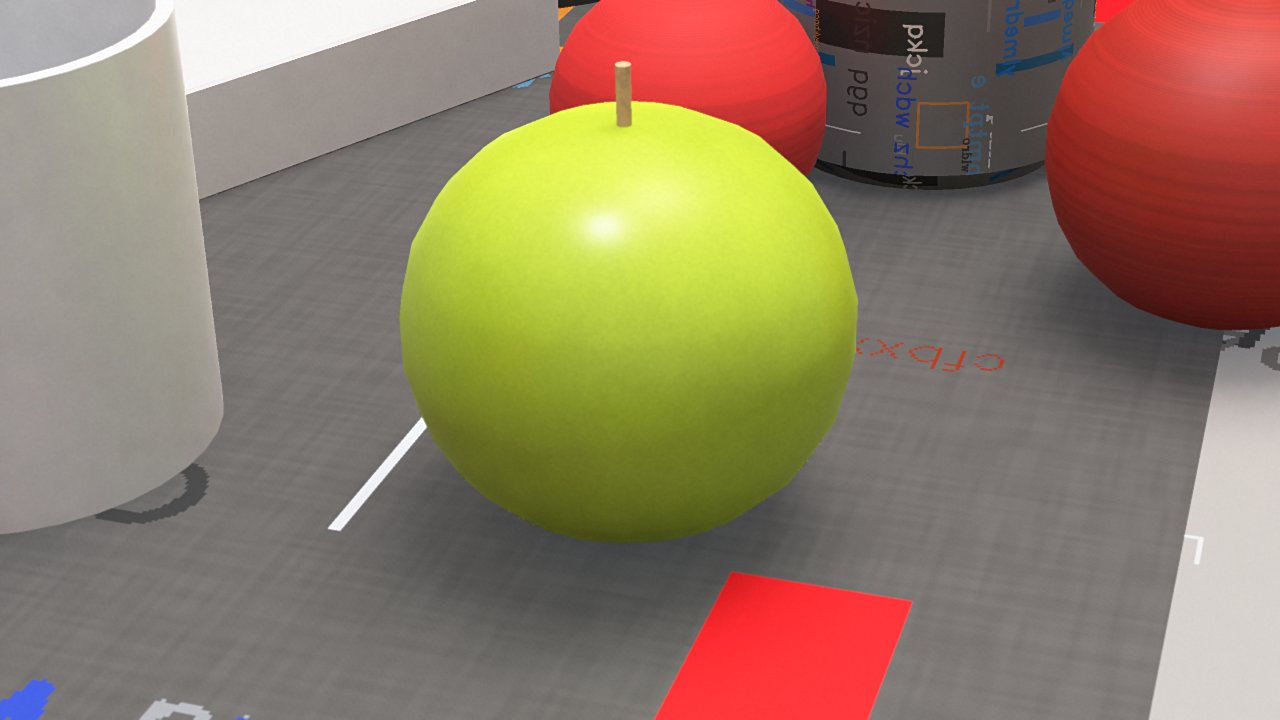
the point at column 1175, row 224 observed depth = 39.8 centimetres
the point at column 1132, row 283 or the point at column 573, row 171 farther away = the point at column 1132, row 283
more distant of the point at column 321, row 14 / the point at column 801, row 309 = the point at column 321, row 14
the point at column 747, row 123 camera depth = 44.2 centimetres
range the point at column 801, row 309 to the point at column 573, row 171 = 4.1 centimetres
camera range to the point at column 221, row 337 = 43.6 centimetres
